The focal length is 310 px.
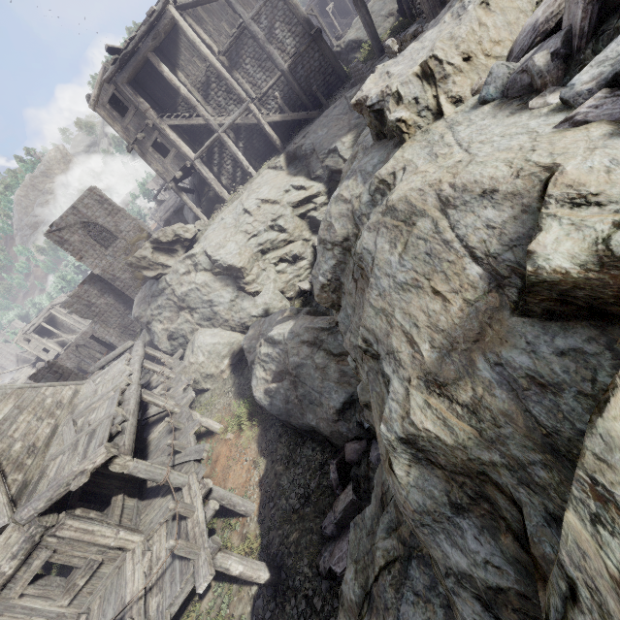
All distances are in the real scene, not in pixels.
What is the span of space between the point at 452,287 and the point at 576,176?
983 millimetres

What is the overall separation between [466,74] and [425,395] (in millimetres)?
3936

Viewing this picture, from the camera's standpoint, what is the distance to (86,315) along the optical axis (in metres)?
30.9

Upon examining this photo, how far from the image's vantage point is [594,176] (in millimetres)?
1743

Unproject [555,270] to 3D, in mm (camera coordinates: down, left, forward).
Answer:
(-205, -1269, 1603)

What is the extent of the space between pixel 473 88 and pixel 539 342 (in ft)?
11.3

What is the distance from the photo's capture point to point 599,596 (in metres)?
0.99

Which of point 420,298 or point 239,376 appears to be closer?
point 420,298

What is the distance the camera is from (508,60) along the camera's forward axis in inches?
142

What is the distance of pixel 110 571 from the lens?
871 centimetres

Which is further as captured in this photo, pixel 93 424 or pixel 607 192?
pixel 93 424

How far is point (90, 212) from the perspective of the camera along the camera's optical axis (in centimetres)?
2768

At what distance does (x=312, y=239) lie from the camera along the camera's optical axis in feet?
55.7

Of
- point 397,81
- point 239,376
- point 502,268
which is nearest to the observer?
point 502,268

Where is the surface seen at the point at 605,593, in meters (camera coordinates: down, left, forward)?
(0.89, -0.93, 0.98)

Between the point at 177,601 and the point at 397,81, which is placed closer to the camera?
the point at 397,81

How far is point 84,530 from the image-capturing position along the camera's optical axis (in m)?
8.21

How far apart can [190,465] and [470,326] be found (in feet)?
34.4

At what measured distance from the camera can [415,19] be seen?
15168mm

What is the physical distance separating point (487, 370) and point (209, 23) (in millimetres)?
23462

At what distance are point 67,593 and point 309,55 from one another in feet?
83.2

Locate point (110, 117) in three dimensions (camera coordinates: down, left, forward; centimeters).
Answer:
(-1111, 1156, 1801)

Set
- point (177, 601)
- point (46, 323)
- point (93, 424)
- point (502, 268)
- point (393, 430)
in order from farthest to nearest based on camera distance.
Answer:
point (46, 323) > point (93, 424) > point (177, 601) > point (393, 430) > point (502, 268)
